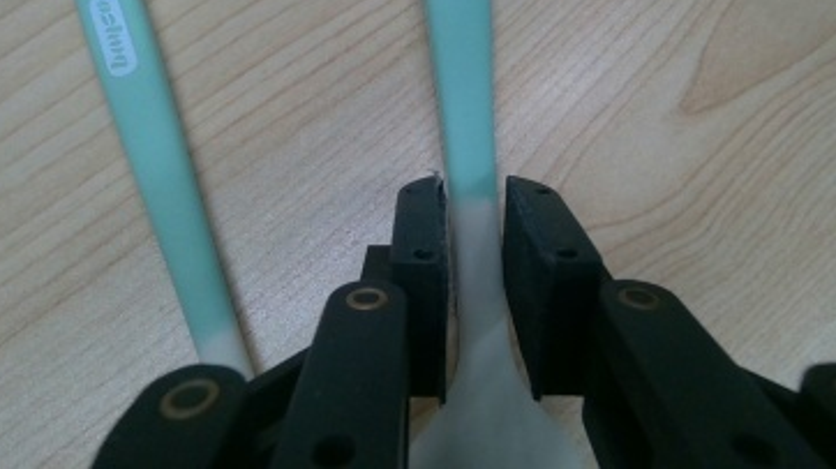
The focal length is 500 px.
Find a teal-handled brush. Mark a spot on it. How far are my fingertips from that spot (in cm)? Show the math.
Where the fingertips would meet: pixel (463, 225), depth ≈ 11.4 cm
Teal-handled brush: pixel (112, 12), depth ≈ 12.1 cm
Forward = object depth − fingertip depth = 12.1 − 11.4 = 0.7 cm
Right of the fingertips ≈ -8.5 cm
Down from the fingertips ≈ -5.1 cm
Straight-line distance = √(forward² + right² + down²) = √(0.7² + (-8.5)² + (-5.1)²) = 9.9 cm
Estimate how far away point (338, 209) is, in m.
0.12
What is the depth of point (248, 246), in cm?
11.3
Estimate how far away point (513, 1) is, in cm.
13.1
